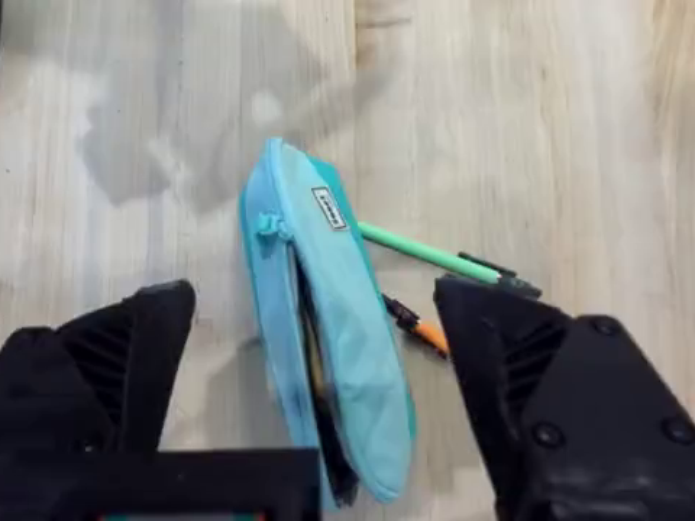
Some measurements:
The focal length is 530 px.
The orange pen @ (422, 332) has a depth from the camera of 38.2 cm.
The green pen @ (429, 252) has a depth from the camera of 38.9 cm.
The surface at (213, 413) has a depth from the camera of 37.6 cm.
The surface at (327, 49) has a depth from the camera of 41.7 cm.
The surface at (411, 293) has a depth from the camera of 39.3 cm.
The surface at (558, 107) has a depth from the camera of 41.7 cm.
